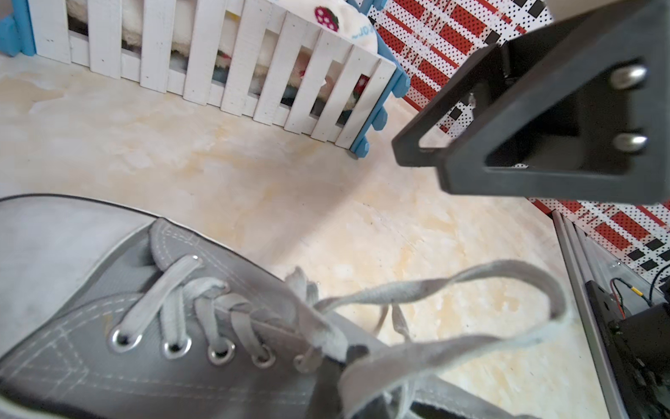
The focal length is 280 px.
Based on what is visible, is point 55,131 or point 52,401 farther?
point 55,131

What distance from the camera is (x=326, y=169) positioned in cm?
29.2

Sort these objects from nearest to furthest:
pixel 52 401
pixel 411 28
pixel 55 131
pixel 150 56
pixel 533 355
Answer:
1. pixel 52 401
2. pixel 55 131
3. pixel 150 56
4. pixel 533 355
5. pixel 411 28

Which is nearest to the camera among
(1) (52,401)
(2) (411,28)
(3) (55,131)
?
(1) (52,401)

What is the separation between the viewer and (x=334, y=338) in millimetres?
97

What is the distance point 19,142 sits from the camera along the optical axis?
16.8 cm

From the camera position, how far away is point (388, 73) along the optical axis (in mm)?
279

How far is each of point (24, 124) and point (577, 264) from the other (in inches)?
25.44

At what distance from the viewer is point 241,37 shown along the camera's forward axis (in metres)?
0.23

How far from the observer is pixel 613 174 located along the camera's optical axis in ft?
0.34

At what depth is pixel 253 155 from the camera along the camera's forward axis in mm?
254

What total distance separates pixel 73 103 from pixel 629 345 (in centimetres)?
56.9

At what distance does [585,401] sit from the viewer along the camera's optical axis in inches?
10.03

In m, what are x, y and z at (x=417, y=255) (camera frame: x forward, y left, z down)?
(0.274, -0.081, 0.042)

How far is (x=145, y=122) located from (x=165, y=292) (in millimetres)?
165

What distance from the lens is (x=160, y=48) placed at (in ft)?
0.74

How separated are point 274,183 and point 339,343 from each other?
17.0cm

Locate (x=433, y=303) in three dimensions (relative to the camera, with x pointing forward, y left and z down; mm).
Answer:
(242, -84, 74)

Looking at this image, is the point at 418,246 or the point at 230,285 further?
the point at 418,246

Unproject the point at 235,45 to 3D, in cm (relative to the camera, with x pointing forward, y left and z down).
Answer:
(23.5, 8.2, -12.7)

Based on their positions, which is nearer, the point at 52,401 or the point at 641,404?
the point at 52,401

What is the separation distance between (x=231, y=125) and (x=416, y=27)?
48.4 centimetres

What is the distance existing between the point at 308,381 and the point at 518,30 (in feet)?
2.07
